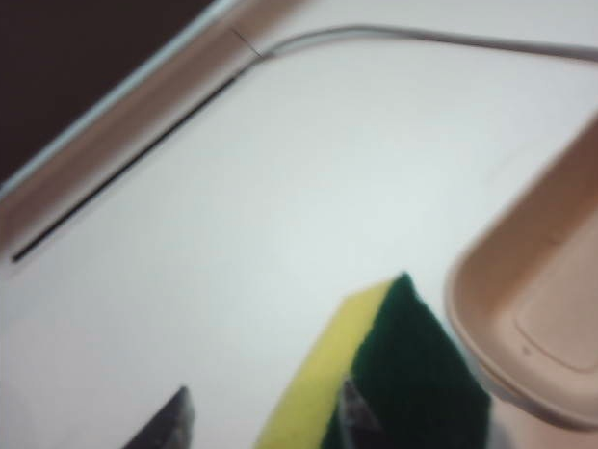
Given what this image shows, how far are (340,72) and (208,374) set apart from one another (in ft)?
0.939

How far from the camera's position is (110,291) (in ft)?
1.315

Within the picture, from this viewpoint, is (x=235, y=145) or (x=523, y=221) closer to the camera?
(x=523, y=221)

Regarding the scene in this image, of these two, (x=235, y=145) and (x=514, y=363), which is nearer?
(x=514, y=363)

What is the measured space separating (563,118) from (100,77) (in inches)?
18.45

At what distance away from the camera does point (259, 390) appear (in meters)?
0.293

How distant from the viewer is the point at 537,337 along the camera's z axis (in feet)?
0.787

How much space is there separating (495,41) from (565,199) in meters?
0.169

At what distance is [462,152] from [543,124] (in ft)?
0.181

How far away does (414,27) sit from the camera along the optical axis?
15.56 inches

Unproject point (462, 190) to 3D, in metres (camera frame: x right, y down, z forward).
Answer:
(0.114, -0.024, 0.302)

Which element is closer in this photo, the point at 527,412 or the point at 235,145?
the point at 527,412

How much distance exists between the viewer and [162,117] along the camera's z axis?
0.497 metres

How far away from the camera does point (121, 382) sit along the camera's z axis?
346mm

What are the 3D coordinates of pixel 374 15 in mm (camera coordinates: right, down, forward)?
(73, -202, 425)

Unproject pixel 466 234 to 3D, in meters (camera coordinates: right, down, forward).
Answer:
(0.111, 0.007, 0.286)

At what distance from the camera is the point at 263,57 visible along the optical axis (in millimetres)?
468

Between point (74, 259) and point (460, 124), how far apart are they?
0.384 metres

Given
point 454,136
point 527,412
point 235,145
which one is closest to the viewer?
point 527,412

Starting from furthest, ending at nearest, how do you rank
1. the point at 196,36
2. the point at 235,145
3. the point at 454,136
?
the point at 196,36 → the point at 235,145 → the point at 454,136

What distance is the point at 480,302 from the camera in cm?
24.1

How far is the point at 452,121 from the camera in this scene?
33.2 cm

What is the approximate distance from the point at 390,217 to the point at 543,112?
0.422ft
